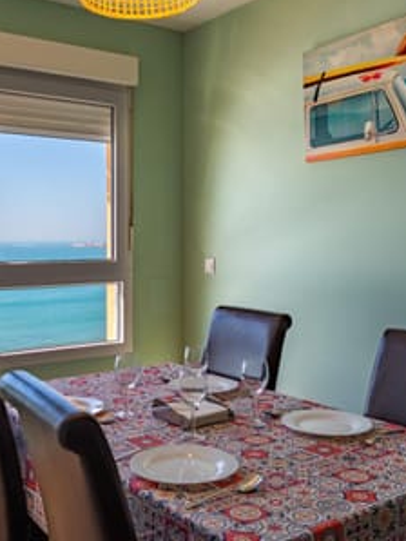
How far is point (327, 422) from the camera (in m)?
1.693
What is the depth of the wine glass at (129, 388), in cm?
218.4
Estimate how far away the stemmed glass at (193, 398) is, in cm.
185.7
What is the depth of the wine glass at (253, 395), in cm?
202.9
